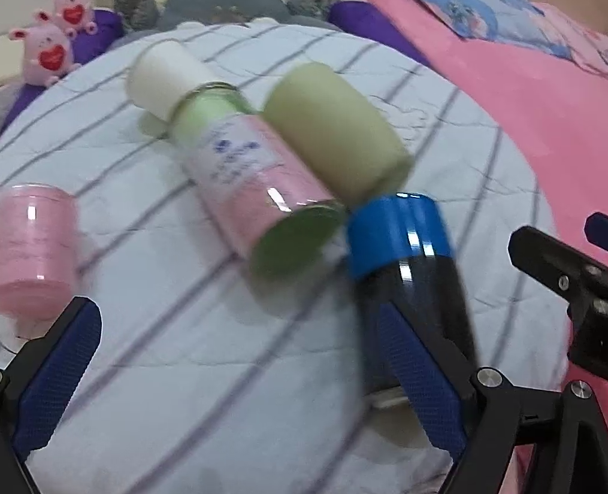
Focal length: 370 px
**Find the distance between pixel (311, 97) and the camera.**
around 0.244 metres

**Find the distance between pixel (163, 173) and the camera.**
around 0.270 metres

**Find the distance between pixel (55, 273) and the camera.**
around 0.167 metres

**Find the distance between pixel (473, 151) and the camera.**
around 0.334 metres

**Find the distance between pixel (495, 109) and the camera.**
around 0.670 metres

